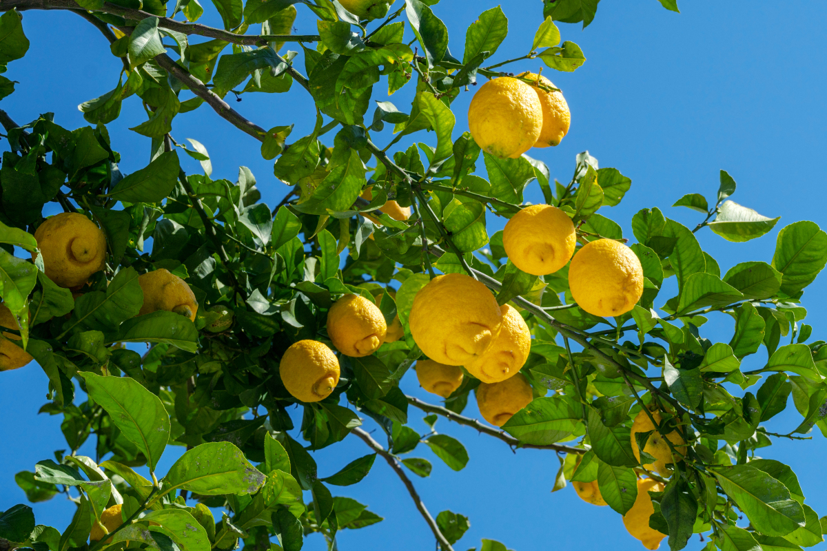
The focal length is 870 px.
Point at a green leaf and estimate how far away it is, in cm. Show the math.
Position in the image: (214, 472)
Endpoints: (167, 472), (264, 476)
Span in pixels = √((264 - 167)² + (476 - 472)²) = 97 px
Actual span ≈ 8.5 cm
Depth = focal length × actual span / span in pixels = 870 × 8.5 / 97 = 76.2 cm
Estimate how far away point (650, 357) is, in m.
0.906
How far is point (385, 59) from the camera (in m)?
0.853
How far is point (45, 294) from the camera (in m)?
0.842
